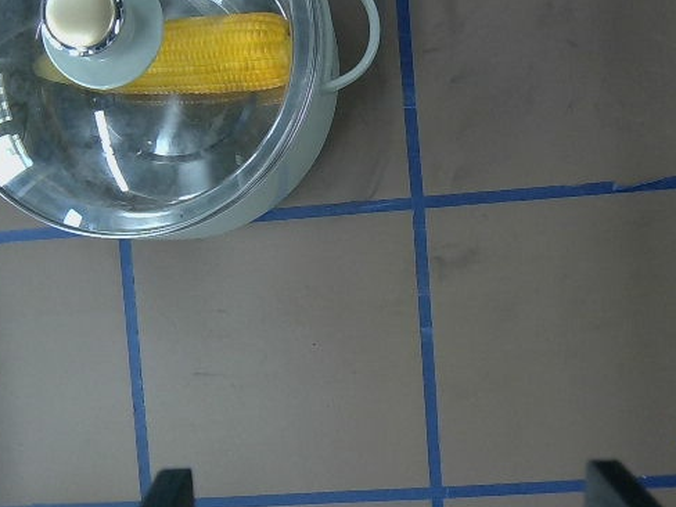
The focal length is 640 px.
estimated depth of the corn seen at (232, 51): 42.1 cm
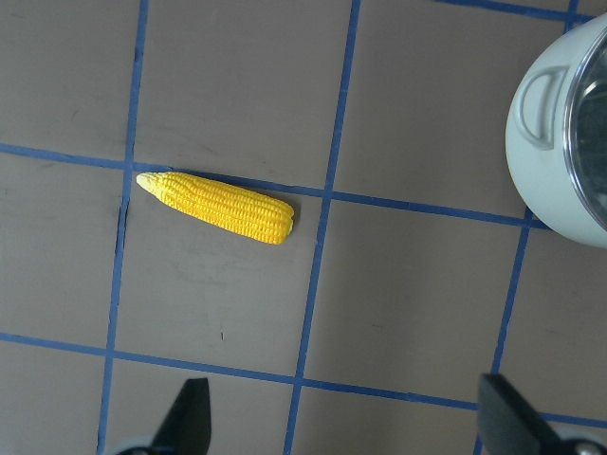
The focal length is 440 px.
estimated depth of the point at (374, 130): 51.5 cm
